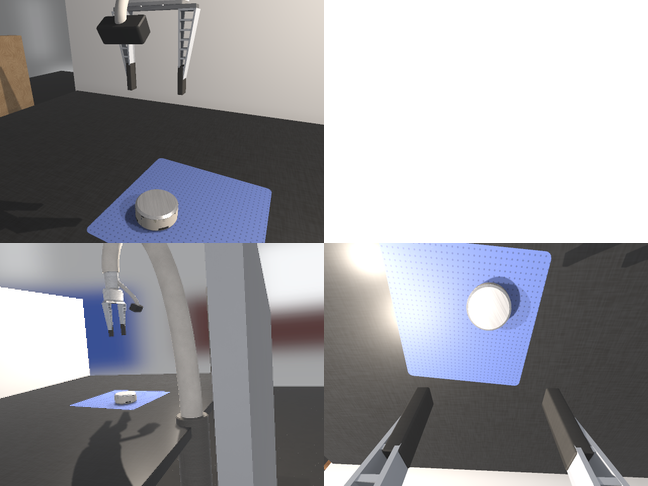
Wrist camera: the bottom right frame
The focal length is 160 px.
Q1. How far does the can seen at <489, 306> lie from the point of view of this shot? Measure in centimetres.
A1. Approximately 29.4 centimetres.

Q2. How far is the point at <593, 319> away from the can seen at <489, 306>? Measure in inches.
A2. Approximately 8.8 inches.

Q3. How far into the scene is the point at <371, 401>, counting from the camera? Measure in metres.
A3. Approximately 0.503 metres.

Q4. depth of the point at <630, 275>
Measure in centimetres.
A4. Approximately 28.7 centimetres.

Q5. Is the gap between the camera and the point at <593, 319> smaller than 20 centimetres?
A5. No.

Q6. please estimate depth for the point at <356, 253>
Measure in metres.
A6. Approximately 0.289 metres.

